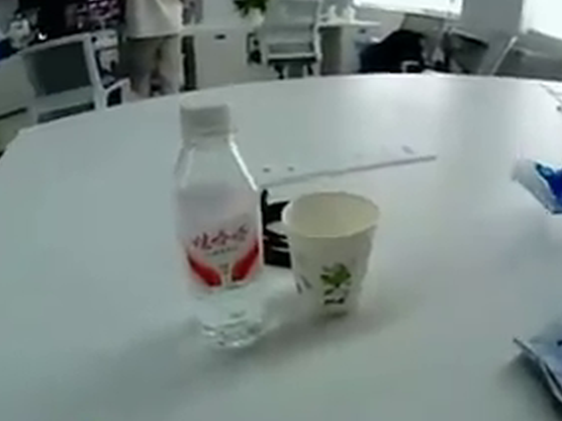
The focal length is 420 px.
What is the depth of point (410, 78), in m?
1.13
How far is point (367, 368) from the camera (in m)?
0.29
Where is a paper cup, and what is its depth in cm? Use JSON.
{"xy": [331, 257], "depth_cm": 29.3}
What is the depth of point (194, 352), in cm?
29.3
